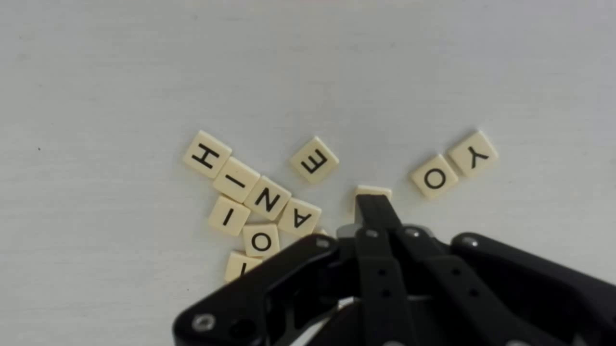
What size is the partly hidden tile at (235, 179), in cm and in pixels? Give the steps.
Actual span ≈ 1.8 cm
Edges: (220, 170), (251, 190)
Span in pixels = √((251 - 220)² + (190 - 170)²) = 37 px
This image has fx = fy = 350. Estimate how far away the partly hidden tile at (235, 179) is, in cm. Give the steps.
Distance = focal length × actual span / span in pixels = 350 × 1.8 / 37 = 17.0 cm
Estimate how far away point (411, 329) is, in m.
0.074
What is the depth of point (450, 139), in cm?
17.6
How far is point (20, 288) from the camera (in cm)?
20.1
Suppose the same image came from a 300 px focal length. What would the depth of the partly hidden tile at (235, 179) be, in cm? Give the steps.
Distance = focal length × actual span / span in pixels = 300 × 1.8 / 37 = 14.6 cm
